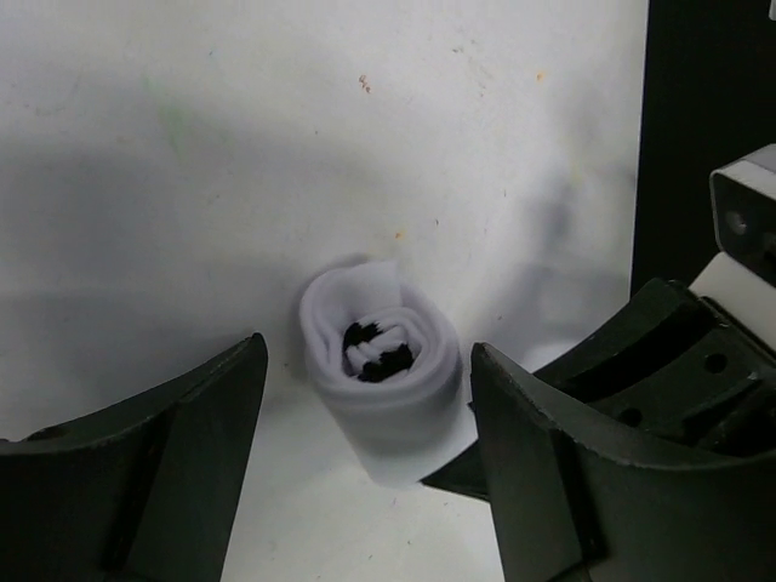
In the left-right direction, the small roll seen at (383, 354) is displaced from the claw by 5 mm right.
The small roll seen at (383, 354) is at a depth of 166 mm.
